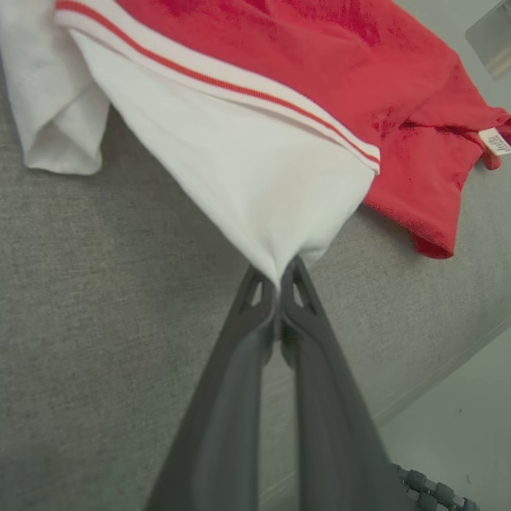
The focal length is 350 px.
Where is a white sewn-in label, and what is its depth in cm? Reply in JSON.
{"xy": [492, 139], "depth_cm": 31.8}
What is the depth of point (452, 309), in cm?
25.4
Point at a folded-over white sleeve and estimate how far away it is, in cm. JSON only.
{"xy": [59, 103], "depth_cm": 10.3}
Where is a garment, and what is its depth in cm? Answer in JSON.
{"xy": [338, 62], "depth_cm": 20.6}
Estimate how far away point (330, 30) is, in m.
0.22
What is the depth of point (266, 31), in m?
0.17
